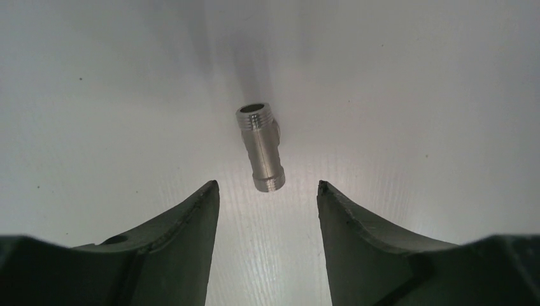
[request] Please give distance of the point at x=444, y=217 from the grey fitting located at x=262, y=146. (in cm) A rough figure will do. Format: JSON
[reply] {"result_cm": 18}
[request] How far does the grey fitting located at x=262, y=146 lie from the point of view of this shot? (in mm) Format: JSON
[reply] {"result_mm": 158}
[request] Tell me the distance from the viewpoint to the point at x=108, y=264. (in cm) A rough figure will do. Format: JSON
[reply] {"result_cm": 5}
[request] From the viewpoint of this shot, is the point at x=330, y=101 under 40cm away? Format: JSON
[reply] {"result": true}
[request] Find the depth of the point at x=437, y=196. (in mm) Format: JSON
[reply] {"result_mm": 223}
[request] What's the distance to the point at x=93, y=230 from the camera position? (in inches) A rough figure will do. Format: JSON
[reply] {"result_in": 8}
